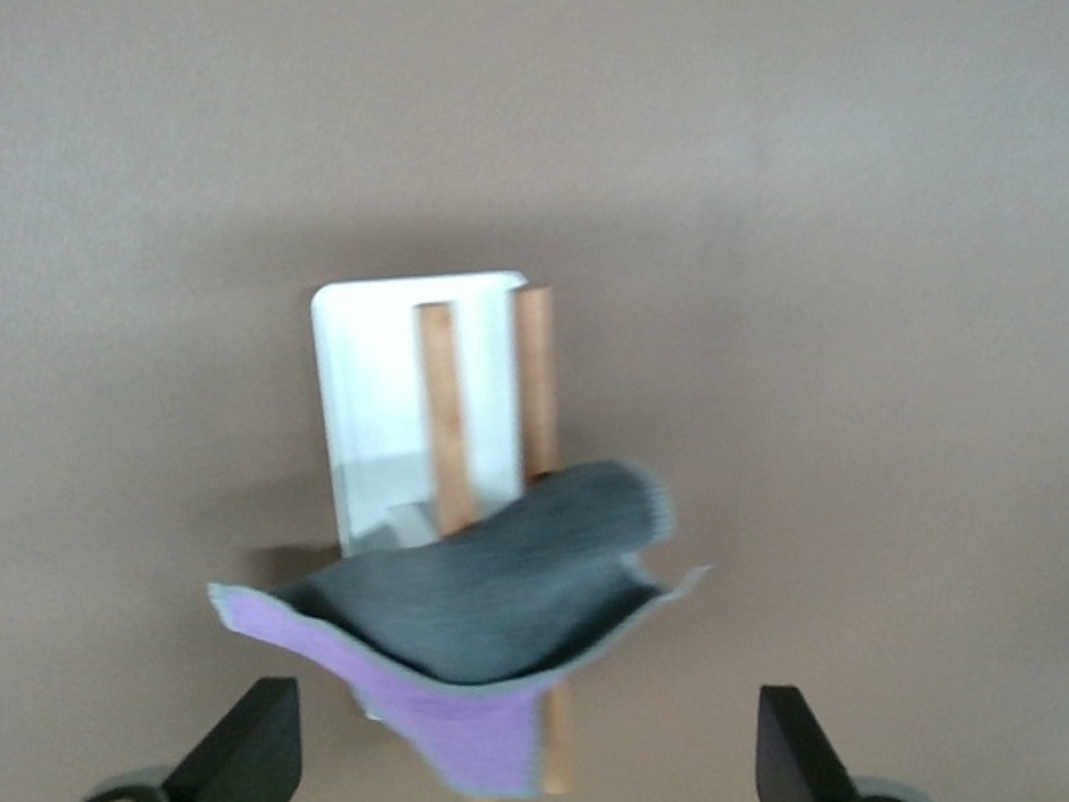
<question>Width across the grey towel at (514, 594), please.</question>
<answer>~6.3 centimeters</answer>
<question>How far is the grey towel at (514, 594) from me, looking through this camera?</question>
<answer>~29.9 centimeters</answer>
